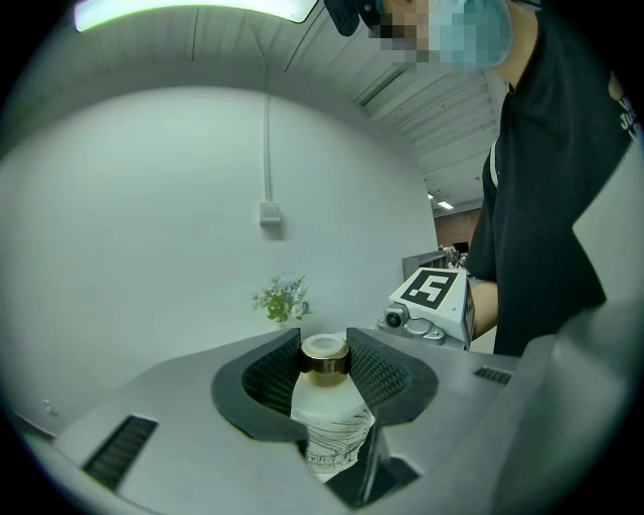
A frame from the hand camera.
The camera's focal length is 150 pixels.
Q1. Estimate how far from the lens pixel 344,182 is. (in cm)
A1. Around 93.8 cm.

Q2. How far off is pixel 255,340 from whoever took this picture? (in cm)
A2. Approximately 8.5 cm.

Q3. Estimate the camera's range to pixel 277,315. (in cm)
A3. I'd say 59.8 cm.

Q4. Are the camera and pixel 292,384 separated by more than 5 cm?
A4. yes

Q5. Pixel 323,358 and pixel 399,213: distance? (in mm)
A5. 1426 mm

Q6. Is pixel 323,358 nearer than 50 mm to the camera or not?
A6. no

